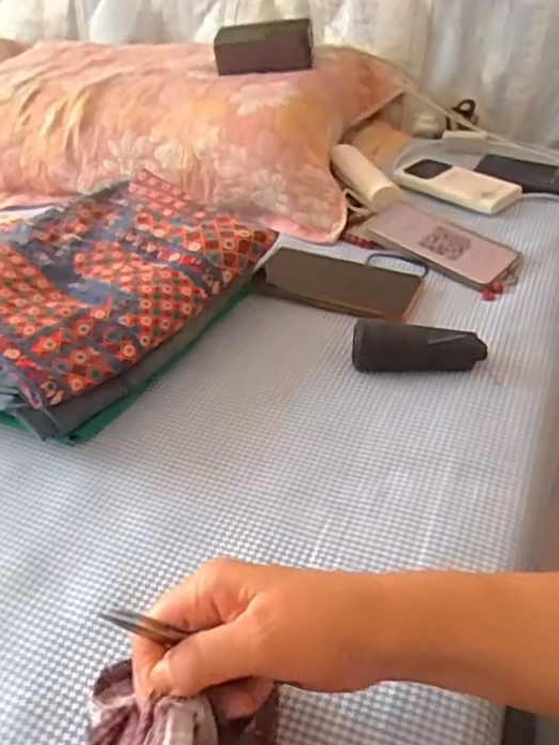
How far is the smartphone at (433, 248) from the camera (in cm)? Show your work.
Edge pixels: (373, 215), (508, 275)
True size across the line of sight ≈ 16.1 cm
Size in pixels = √((508 - 373)² + (275 - 215)²) = 148 px
Focal length ≈ 640 px
Depth = focal length · true size / size in pixels = 640 · 16.1 / 148 = 69.6 cm
